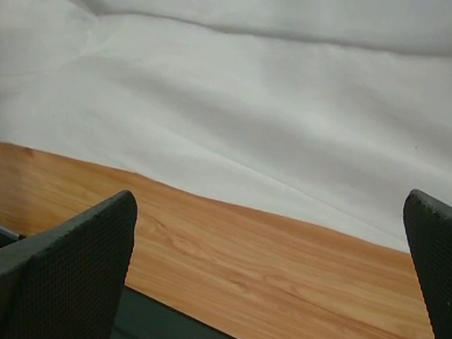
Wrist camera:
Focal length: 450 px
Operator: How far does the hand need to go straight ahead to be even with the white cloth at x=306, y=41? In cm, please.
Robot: 12.7cm forward.
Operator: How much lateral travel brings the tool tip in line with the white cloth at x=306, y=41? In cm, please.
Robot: I'd say 1.9cm right.
